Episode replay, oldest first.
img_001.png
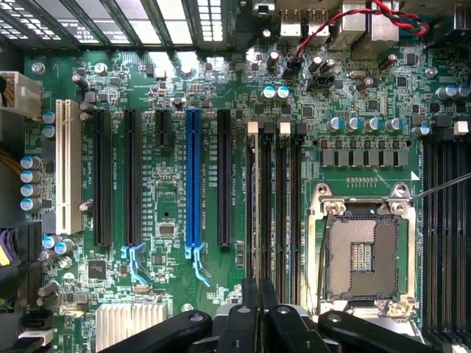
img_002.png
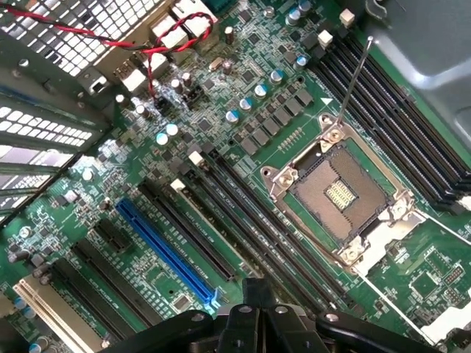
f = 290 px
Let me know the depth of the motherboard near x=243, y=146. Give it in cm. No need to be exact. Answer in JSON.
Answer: {"value_cm": 20}
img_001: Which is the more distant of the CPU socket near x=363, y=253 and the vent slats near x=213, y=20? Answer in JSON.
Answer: {"value": "CPU socket"}
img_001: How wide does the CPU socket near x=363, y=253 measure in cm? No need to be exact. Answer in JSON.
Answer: {"value_cm": 5}
